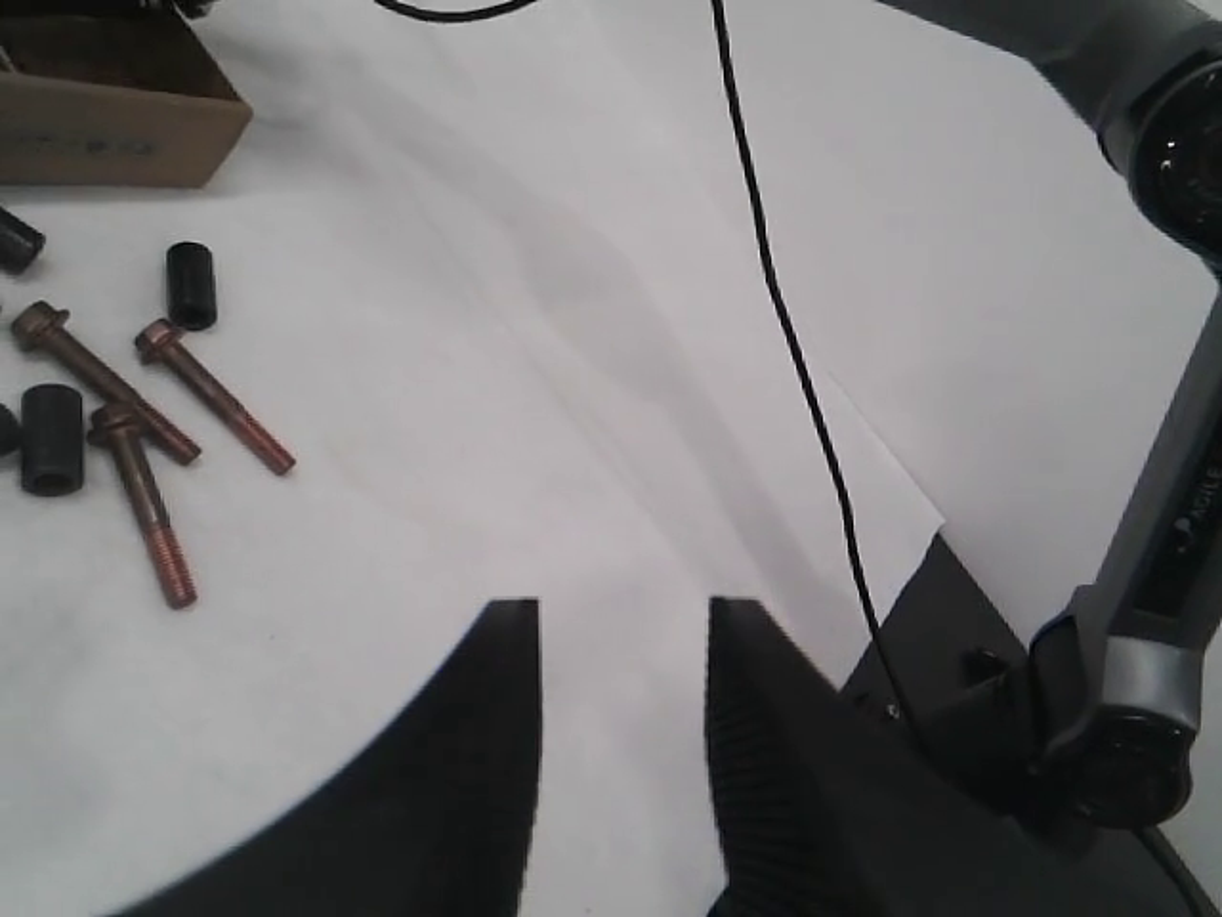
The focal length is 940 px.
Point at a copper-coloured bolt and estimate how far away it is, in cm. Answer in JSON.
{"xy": [117, 421], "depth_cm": 32.5}
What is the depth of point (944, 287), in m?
0.750
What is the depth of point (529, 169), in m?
0.659
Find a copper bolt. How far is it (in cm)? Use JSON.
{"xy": [41, 329], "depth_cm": 32.5}
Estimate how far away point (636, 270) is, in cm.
69.0
